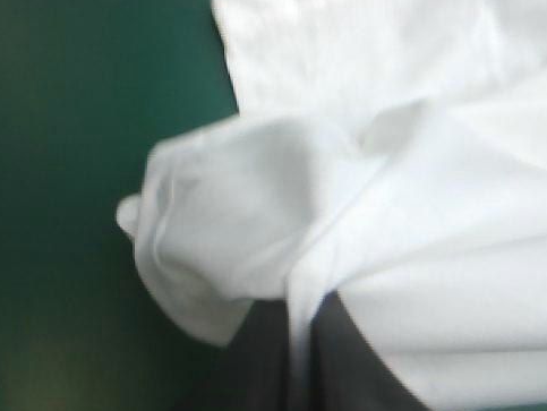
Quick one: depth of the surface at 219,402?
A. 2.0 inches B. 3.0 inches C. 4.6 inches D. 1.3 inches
B. 3.0 inches
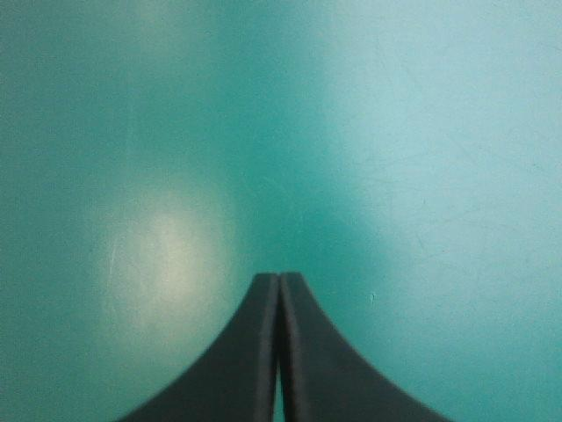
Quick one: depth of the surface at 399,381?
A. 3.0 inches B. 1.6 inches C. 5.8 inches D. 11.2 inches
D. 11.2 inches
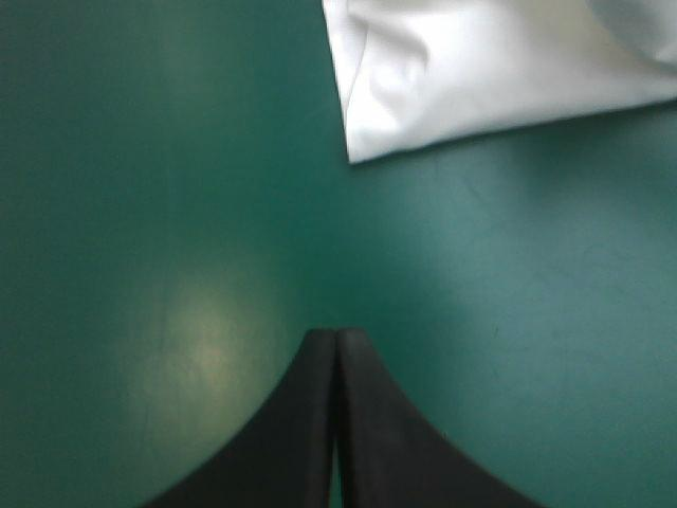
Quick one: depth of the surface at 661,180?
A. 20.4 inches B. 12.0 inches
B. 12.0 inches
